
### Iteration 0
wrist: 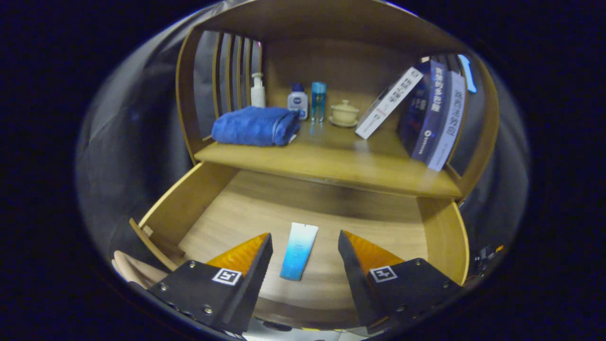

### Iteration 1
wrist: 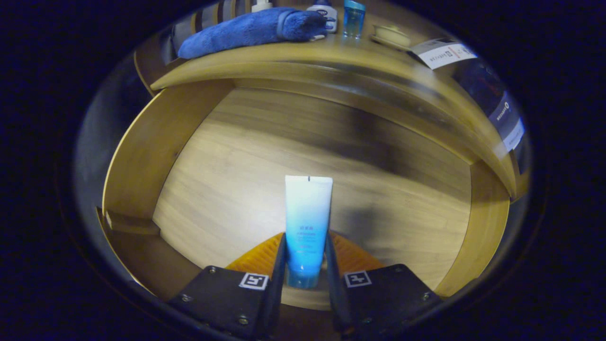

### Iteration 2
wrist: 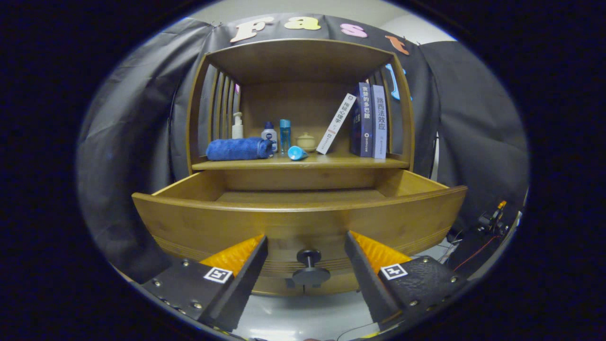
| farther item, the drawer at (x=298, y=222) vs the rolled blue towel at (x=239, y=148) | The rolled blue towel |
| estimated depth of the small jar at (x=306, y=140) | 52 centimeters |
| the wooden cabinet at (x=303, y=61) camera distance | 37 centimeters |
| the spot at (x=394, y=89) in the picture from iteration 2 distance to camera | 62 centimeters |
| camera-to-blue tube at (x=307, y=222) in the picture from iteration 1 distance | 12 centimeters |
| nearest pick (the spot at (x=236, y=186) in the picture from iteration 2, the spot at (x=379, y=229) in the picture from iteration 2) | The spot at (x=379, y=229) in the picture from iteration 2 |
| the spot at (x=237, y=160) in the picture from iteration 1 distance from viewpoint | 17 centimeters |
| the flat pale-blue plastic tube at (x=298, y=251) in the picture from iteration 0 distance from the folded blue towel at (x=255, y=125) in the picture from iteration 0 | 25 centimeters |
